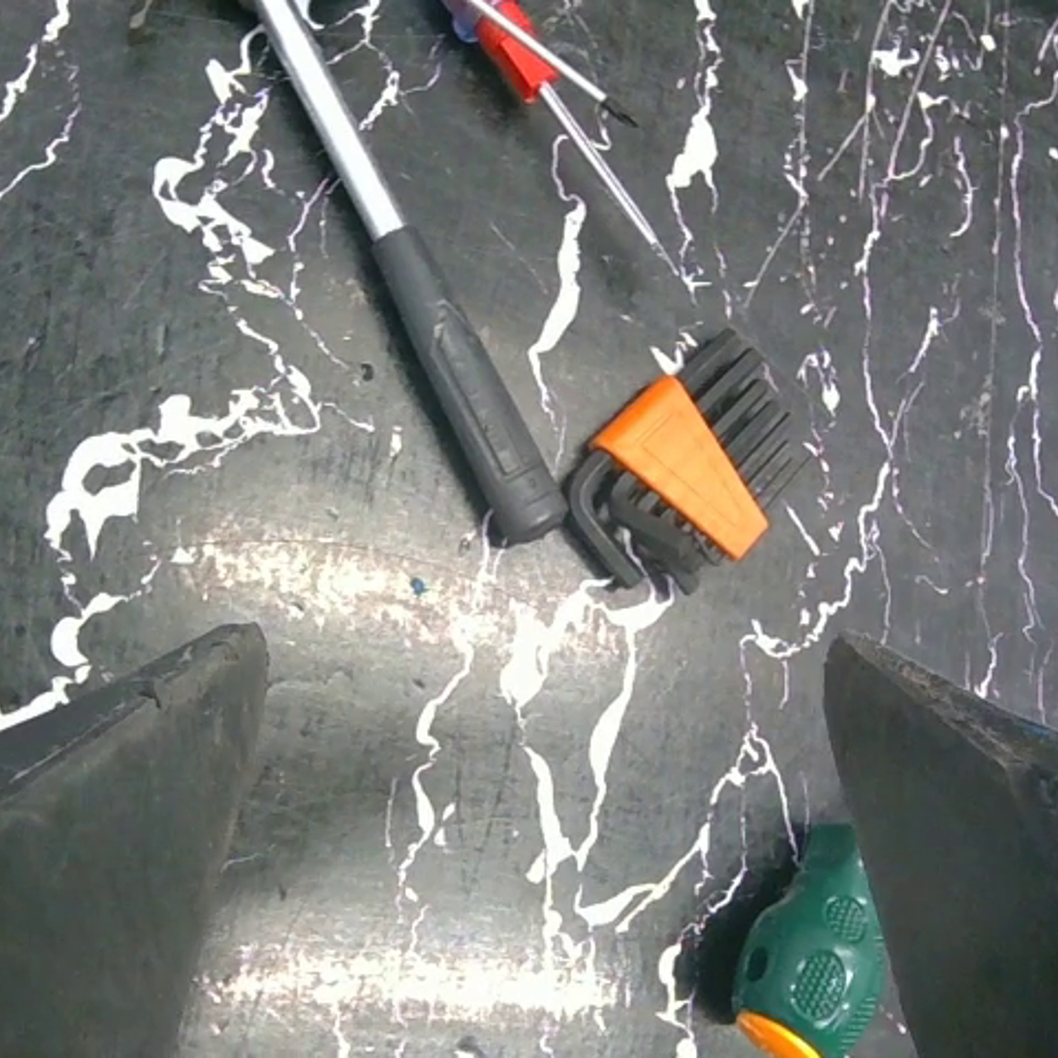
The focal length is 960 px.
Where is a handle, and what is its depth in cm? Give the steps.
Pixel: (523, 497)
Opposite edges: (390, 233), (541, 535)
Span in pixels = √((541 - 390)² + (535 - 233)²) = 338 px
Real span ≈ 8.1 cm
Depth = focal length × real span / span in pixels = 960 × 8.1 / 338 = 23.0 cm
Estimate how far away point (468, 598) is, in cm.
23.5
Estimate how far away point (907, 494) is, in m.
0.302
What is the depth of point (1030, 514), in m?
0.325
